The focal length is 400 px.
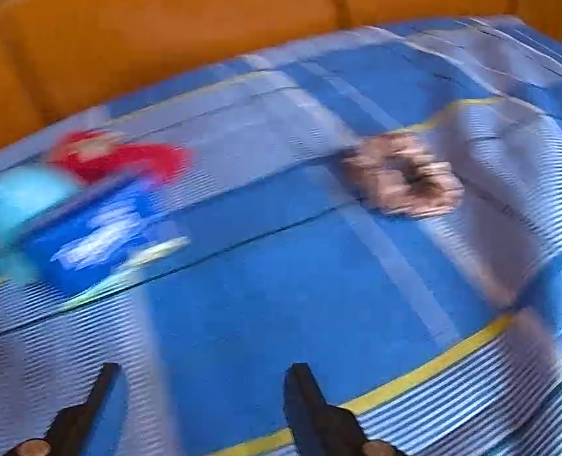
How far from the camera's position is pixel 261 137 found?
296 millimetres

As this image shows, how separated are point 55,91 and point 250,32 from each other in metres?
0.234

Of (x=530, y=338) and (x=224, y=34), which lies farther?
(x=224, y=34)

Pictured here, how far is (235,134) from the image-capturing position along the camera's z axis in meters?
0.303

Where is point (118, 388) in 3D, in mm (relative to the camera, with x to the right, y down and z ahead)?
(-43, 44, 97)

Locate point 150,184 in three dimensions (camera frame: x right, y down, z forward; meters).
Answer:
(-0.066, -0.023, 0.199)

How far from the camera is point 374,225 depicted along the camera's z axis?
0.734 feet

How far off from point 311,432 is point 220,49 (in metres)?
0.439

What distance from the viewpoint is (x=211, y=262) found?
8.47 inches

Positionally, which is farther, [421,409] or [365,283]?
[365,283]

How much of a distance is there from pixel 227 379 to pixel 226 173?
0.484 feet

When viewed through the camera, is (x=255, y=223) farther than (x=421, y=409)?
Yes

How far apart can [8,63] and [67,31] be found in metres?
0.073

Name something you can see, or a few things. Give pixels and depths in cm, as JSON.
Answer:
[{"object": "pink scrunchie", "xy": [407, 179], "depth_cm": 23.9}, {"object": "blue packet", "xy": [96, 234], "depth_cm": 18.5}]

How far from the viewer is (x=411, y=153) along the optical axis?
239 millimetres

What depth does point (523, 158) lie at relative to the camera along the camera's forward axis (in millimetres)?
241

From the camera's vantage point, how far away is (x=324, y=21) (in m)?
0.465

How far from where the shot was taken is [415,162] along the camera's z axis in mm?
239
